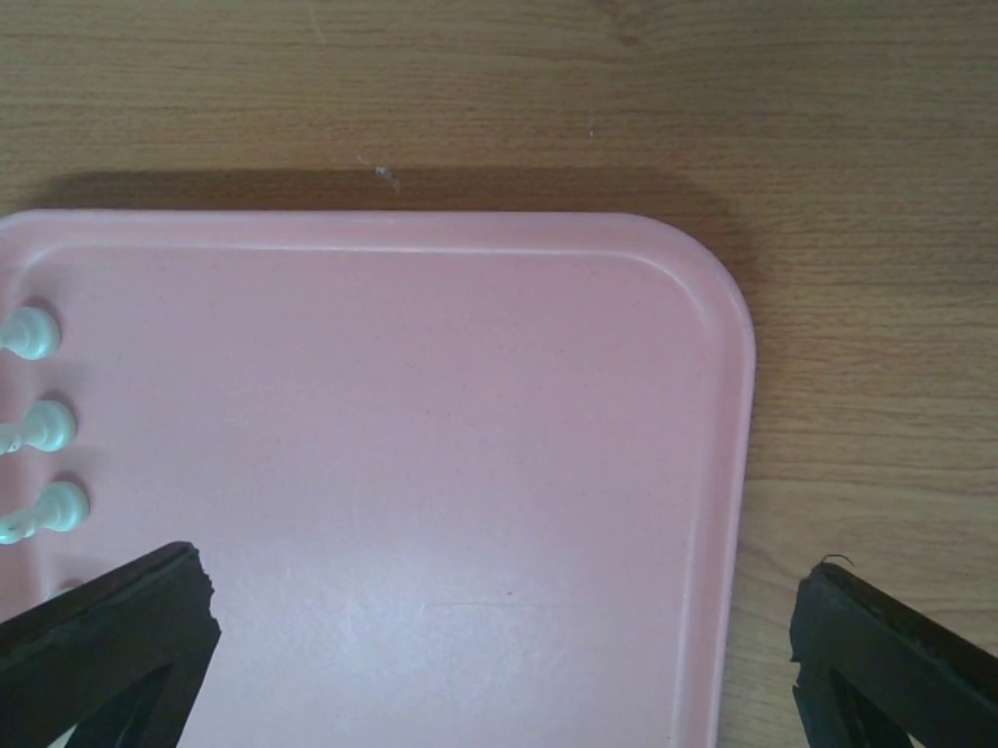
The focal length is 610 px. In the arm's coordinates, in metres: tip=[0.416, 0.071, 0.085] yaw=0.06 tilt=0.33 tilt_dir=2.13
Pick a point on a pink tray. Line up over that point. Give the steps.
Pink tray: at (442, 440)
Where the gripper would land: (550, 456)
Offset right in the image ~ -0.030 m
Offset up in the image ~ 0.003 m
Image right, in the arm's axes = (cos(yaw), sin(yaw)) = (cos(0.06), sin(0.06)) = (0.998, 0.060)
Image up, in the arm's axes = (-sin(yaw), cos(yaw)) = (-0.060, 0.998)
Move = offset right * image right + offset up * image up = -0.030 * (0.998, 0.060) + 0.003 * (-0.060, 0.998) = (-0.030, 0.001) m
Target = tip + move = (0.416, 0.071) + (-0.030, 0.001) = (0.386, 0.072) m
Distance to move = sqrt((-0.030)**2 + 0.001**2) = 0.030 m
Already lined up (within 0.02 m)? 0.030 >= 0.02, so no
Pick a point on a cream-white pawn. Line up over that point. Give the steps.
Cream-white pawn: at (47, 427)
Where the gripper would land: (550, 456)
Offset right in the image ~ -0.150 m
Offset up in the image ~ 0.003 m
Image right, in the arm's axes = (cos(yaw), sin(yaw)) = (cos(0.06), sin(0.06)) = (0.998, 0.060)
Image up, in the arm's axes = (-sin(yaw), cos(yaw)) = (-0.060, 0.998)
Move = offset right * image right + offset up * image up = -0.150 * (0.998, 0.060) + 0.003 * (-0.060, 0.998) = (-0.150, -0.006) m
Target = tip + move = (0.416, 0.071) + (-0.150, -0.006) = (0.266, 0.065) m
Distance to move = sqrt((-0.150)**2 + (-0.006)**2) = 0.150 m
Already lined up (within 0.02 m)? 0.150 >= 0.02, so no
